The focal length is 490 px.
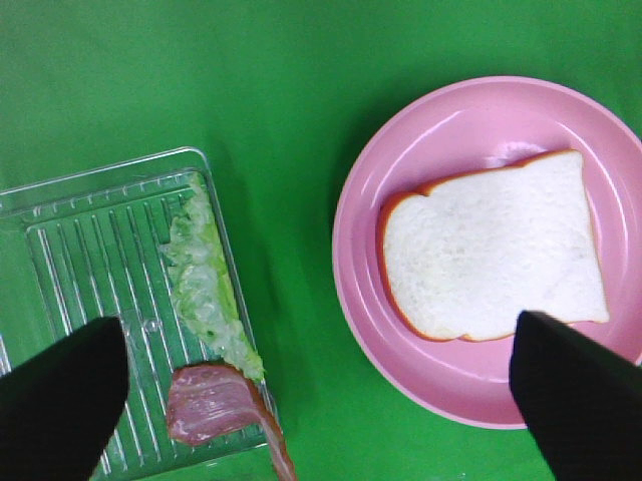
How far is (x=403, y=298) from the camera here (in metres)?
0.299

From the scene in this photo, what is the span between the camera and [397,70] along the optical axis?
0.321 meters

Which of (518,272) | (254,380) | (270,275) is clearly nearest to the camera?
(254,380)

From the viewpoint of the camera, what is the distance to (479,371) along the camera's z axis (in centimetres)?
31.9

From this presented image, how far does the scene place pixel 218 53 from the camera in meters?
0.315

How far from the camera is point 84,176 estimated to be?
31.3cm

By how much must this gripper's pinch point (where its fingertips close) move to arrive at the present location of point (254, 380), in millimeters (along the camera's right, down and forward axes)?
(-35, 56, 148)

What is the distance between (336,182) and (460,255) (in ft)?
0.294

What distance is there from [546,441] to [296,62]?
26.5cm

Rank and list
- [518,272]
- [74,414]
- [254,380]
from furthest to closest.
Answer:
[518,272]
[254,380]
[74,414]

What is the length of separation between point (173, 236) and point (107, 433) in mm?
215

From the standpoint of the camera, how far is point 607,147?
1.013 ft

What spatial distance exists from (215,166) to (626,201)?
0.860 ft

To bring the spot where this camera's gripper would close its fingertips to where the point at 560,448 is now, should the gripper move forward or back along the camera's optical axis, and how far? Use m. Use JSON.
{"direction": "back", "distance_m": 0.019}

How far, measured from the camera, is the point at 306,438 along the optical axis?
1.068 feet

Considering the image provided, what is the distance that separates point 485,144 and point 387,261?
0.327 ft

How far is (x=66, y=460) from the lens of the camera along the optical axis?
0.094 metres

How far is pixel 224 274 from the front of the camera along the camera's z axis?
11.98 inches

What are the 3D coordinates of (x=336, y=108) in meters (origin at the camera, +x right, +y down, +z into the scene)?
(0.011, -0.071, 0.320)

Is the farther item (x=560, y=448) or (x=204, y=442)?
(x=204, y=442)

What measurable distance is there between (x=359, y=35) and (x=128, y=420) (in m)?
0.287

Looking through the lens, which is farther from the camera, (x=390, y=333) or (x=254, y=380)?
(x=390, y=333)

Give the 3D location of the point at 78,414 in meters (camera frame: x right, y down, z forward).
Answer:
(-0.047, 0.038, 0.098)

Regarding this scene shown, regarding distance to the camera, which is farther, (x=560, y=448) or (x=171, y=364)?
(x=171, y=364)

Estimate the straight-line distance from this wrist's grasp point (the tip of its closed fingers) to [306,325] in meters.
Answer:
0.206

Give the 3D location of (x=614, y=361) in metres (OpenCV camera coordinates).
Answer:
(0.055, 0.027, 0.093)

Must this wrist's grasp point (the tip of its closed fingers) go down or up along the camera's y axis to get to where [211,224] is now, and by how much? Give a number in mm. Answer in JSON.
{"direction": "up", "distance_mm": 28}
